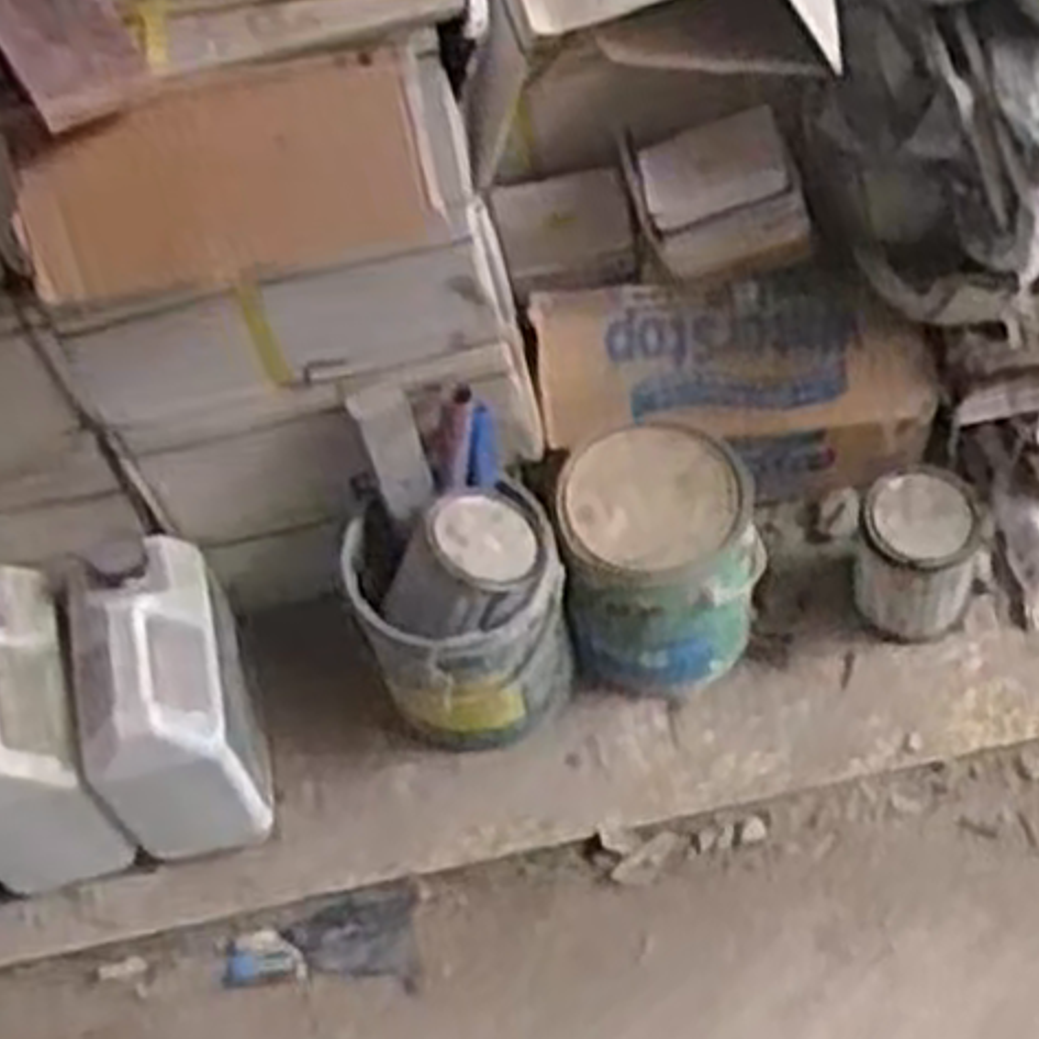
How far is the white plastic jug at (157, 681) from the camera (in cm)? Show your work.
Edge pixels: (151, 537), (229, 854)
Actual size: about 27.5 cm
Size in pixels = sqrt((229 - 151)^2 + (854 - 537)^2) = 326 px
Focal length: about 1720 px
Distance = focal length * actual size / size in pixels = 1720 * 27.5 / 326 = 145.1 cm
